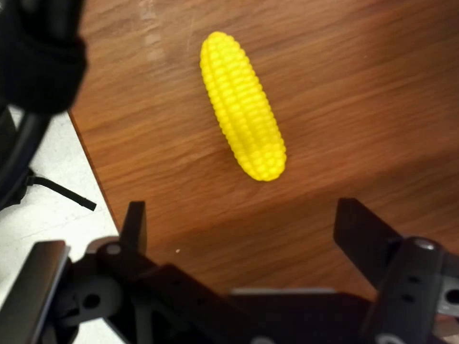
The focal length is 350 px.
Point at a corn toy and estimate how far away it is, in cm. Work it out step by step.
Position in the image: (243, 107)
Opposite edges: (212, 32), (270, 181)
Apparent span = sqrt((270 - 212)^2 + (181 - 32)^2) = 160 px
Actual span ≈ 9.3 cm
Depth = focal length * actual span / apparent span = 350 * 9.3 / 160 = 20.3 cm
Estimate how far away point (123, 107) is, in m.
0.24
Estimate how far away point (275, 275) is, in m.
0.24
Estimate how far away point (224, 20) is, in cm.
21.7
